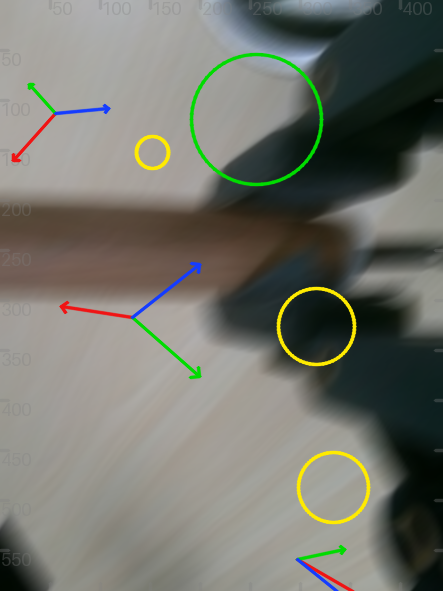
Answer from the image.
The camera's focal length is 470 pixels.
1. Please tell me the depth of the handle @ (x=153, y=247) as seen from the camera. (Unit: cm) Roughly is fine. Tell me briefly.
The handle @ (x=153, y=247) sits about 8 centimeters away.
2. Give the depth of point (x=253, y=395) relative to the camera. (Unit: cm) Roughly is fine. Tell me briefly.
It's 27 centimeters away.
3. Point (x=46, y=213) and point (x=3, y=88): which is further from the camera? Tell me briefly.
Point (x=3, y=88) is deeper.
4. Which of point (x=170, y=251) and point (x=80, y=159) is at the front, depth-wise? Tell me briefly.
Point (x=170, y=251), it seems.
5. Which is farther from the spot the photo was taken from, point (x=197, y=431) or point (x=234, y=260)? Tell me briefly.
Point (x=197, y=431) is further.
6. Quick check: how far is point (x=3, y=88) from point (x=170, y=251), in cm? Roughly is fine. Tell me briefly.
The distance is about 30 centimeters.
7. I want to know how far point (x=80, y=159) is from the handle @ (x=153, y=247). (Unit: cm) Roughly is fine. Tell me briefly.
I get 24 centimeters.
